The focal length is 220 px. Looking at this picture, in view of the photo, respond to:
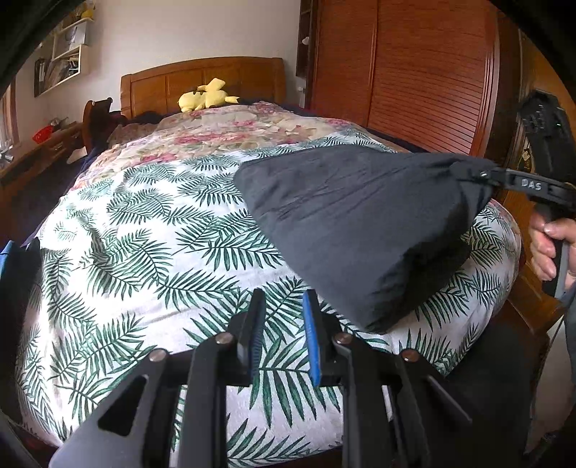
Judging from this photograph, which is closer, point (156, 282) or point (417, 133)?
point (156, 282)

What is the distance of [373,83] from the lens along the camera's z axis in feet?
3.139

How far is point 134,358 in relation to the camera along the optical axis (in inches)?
6.65

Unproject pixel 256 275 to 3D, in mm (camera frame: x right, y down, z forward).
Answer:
(-38, 46, 281)

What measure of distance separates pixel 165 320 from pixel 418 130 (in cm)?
115.3

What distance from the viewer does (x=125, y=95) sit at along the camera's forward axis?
1.179m

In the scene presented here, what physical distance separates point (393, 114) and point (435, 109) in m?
0.270

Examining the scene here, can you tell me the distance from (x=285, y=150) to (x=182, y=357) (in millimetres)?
756

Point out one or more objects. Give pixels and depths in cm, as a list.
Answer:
- fern-print bedspread [144, 252]: 30.9 cm

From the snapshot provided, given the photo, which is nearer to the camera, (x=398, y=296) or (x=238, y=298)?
(x=398, y=296)

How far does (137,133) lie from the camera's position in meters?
1.111

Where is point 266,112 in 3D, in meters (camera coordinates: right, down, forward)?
(-0.137, -0.949, 1.454)

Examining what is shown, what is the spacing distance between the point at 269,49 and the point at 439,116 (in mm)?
1719

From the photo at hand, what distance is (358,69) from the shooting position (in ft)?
3.303

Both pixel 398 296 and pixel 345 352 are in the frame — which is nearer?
pixel 345 352

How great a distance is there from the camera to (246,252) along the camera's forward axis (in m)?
0.322

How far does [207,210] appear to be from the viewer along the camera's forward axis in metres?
0.422

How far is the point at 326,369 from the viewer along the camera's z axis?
0.069 metres
